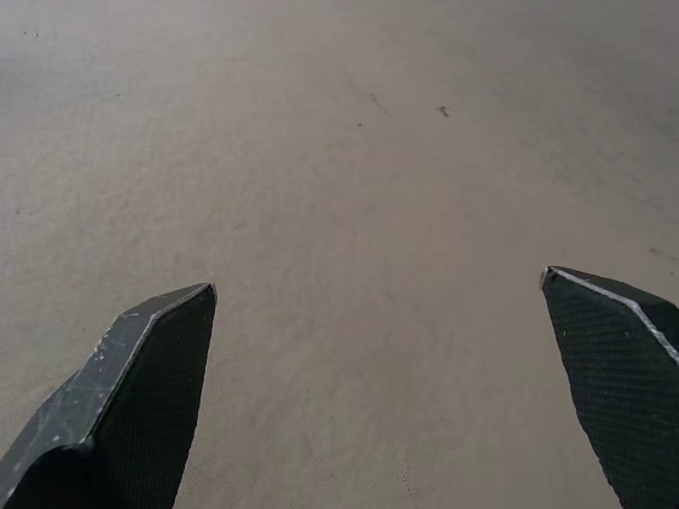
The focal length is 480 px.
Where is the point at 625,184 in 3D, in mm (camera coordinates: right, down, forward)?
(131, -32, 221)

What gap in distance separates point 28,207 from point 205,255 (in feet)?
0.210

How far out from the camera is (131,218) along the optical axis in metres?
0.167

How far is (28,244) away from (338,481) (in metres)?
0.123

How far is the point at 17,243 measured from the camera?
155 millimetres

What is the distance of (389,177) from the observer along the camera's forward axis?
0.643 feet

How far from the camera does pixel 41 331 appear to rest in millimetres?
139

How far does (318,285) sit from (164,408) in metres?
0.091

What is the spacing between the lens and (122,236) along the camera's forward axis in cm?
16.2

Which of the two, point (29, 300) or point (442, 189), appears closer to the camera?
point (29, 300)

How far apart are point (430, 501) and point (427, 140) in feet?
0.479

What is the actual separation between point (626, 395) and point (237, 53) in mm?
218

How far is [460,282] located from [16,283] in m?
0.144

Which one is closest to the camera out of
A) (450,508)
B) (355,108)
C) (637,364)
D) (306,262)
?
(637,364)

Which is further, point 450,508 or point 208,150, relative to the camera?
point 208,150

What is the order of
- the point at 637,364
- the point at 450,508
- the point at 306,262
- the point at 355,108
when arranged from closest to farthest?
1. the point at 637,364
2. the point at 450,508
3. the point at 306,262
4. the point at 355,108

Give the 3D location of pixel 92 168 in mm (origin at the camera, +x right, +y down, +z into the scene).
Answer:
(-92, -32, 178)

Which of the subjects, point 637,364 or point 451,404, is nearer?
point 637,364

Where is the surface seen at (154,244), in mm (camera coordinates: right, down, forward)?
(-63, -3, 162)

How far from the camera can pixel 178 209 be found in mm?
172

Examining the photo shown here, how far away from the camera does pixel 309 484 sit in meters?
0.123

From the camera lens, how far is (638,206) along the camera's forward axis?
214mm

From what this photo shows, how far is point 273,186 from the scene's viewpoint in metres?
0.184
